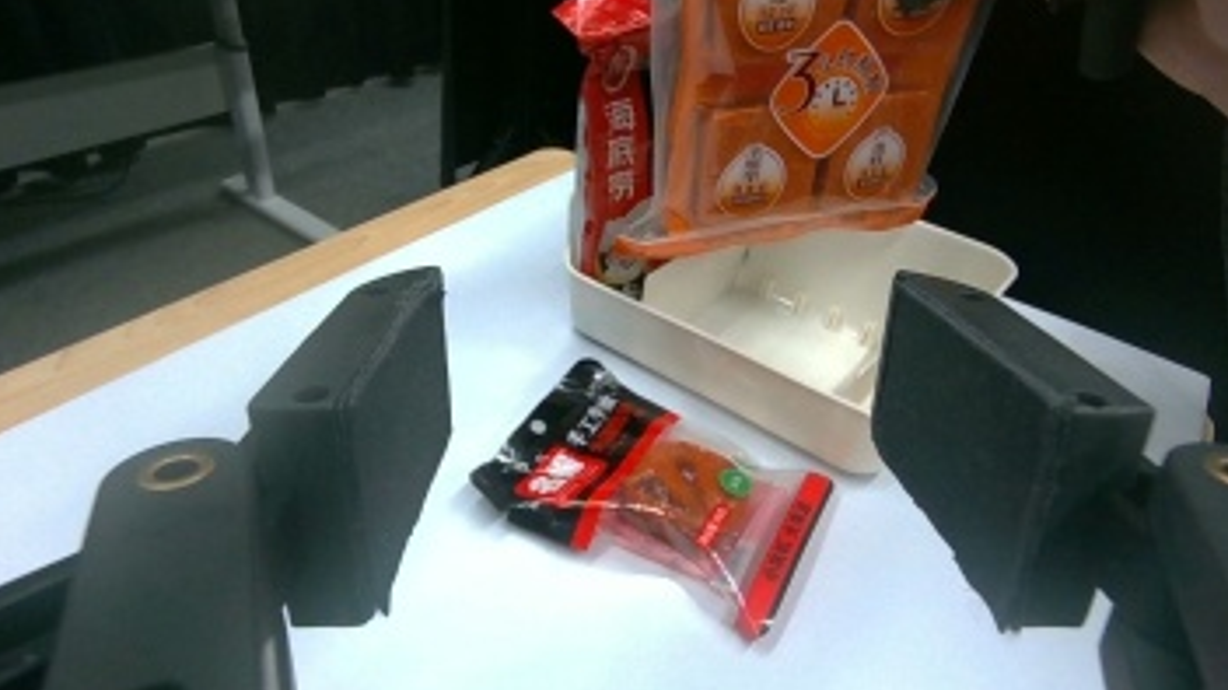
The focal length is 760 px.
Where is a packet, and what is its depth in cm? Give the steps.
Pixel: (607, 471)
Endpoints: (523, 426), (795, 562)
Apparent size = √((795 − 523)² + (562 − 426)²) = 304 px
True size ≈ 15.2 cm
Depth = focal length × true size ÷ apparent size = 760 × 15.2 ÷ 304 = 38.0 cm
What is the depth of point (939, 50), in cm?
35.2
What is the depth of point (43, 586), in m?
0.064
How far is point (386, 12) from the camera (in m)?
2.490
